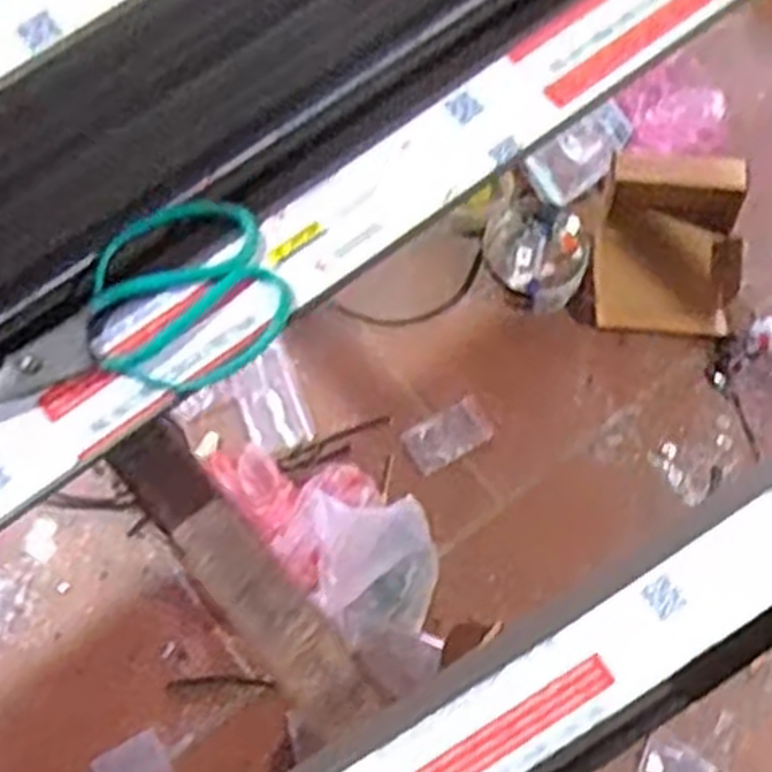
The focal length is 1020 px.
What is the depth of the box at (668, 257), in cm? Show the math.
Endpoints: (668, 153), (668, 335)
Real size ~ 26.1 cm
Size in pixels = 335 - 153 = 182 px
Depth = focal length * real size / size in pixels = 1020 * 26.1 / 182 = 146.3 cm
